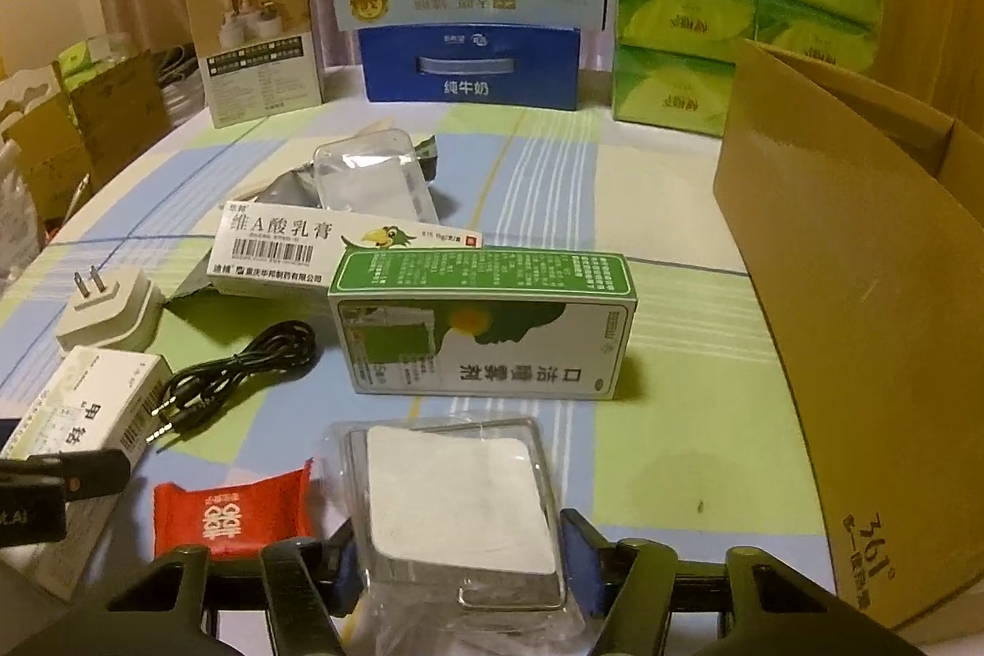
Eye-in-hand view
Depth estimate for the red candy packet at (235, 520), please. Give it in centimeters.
15.3 centimeters.
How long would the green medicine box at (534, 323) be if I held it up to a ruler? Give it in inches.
4.3 inches.
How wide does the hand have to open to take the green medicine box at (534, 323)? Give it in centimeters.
5.9 centimeters.
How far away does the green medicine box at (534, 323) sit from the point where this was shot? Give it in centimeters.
18.3 centimeters.
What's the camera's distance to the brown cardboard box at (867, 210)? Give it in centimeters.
13.3 centimeters.
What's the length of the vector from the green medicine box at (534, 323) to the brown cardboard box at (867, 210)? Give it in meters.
0.138 meters.
